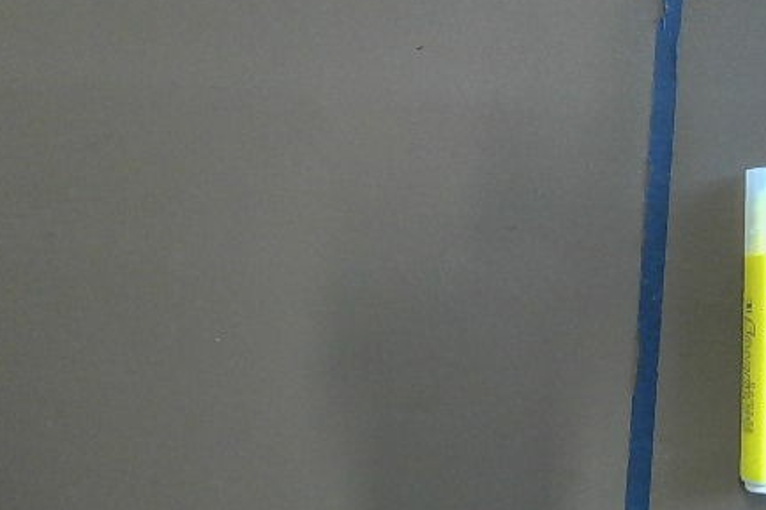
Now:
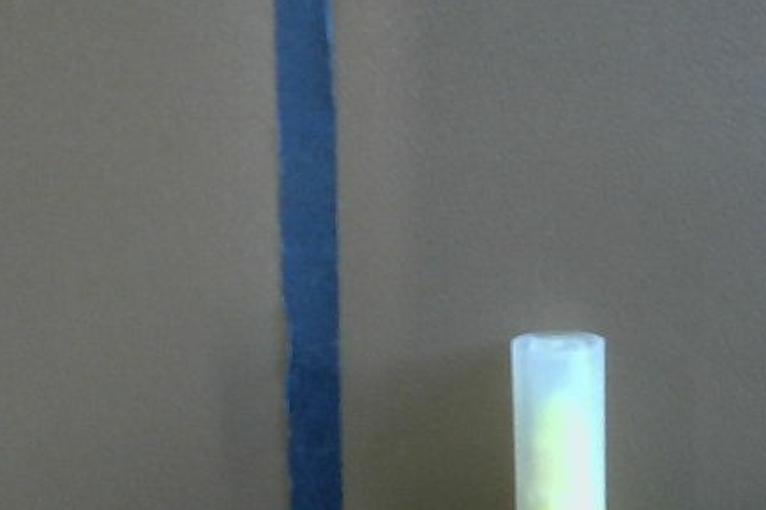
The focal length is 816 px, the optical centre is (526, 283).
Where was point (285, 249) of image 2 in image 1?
[651, 134]
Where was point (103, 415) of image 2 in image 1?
[568, 203]
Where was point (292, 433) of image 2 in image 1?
[648, 212]
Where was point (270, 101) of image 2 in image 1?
[651, 75]
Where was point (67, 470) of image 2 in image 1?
[550, 227]
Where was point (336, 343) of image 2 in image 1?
[670, 174]
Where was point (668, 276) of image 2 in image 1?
out of view
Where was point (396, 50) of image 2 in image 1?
[703, 56]
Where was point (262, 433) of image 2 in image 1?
[635, 212]
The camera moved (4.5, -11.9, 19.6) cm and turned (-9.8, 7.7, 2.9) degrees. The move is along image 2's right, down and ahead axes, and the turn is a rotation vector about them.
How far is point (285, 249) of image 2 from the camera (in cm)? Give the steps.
In image 1: (651, 134)
Lens distortion: small
Corrected for the turn = (651, 134) rotated by (9.8, -7.7, -2.9) degrees = (532, -18)
Parallax in y = -18 - 249 = -267 px
Pixels from centre = -18 - 283 = -301 px
Depth = (focal length * move down - pixels from centre * move ahead) / parallax = (816 * (-11.9) - (-301) * 19.6) / (-267) = (-9710.4 - (-5899.6)) / (-267) = -3810.8 / (-267) = 14.3 cm
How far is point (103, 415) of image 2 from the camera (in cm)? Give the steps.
In image 1: (568, 203)
Lens distortion: small
Corrected for the turn = (568, 203) rotated by (9.8, -7.7, -2.9) degrees = (450, 58)
Parallax in y = 58 - 415 = -357 px
Pixels from centre = 58 - 283 = -225 px
Depth = (focal length * move down - pixels from centre * move ahead) / parallax = (816 * (-11.9) - (-225) * 19.6) / (-357) = (-9710.4 - (-4410)) / (-357) = -5300.4 / (-357) = 14.8 cm
